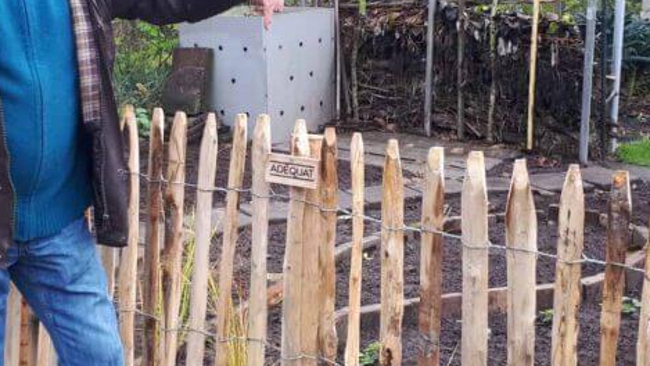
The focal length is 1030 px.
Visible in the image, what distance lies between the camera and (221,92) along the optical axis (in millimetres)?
7734

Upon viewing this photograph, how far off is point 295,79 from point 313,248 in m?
5.31

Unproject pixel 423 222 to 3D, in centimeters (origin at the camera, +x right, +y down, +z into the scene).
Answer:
(22, 9, 238)

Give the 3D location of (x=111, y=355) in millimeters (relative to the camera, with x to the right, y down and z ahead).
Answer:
(-529, 428, 2557)

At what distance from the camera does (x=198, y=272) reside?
110 inches

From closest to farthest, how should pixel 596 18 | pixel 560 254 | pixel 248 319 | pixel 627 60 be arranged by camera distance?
pixel 560 254 < pixel 248 319 < pixel 596 18 < pixel 627 60

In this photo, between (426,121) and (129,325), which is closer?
(129,325)

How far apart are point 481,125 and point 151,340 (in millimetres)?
5145

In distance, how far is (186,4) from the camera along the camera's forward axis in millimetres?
2660

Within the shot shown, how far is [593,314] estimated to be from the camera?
4.48 meters

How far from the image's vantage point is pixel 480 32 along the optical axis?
7.47 meters

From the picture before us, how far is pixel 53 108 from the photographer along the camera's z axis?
2.39m

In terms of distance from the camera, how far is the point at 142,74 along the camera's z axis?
26.7 ft

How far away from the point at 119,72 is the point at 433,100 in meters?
2.44

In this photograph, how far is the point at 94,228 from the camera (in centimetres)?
262

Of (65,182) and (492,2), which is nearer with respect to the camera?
(65,182)

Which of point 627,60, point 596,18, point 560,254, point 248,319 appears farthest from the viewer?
point 627,60

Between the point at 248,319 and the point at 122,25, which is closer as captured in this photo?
the point at 248,319

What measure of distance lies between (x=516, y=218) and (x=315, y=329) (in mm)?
622

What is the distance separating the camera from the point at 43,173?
2.43 metres

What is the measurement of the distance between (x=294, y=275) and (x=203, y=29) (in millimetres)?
5327

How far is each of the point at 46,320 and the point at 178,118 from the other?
627 millimetres

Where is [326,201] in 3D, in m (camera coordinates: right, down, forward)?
(0.00, 0.04, 2.51)
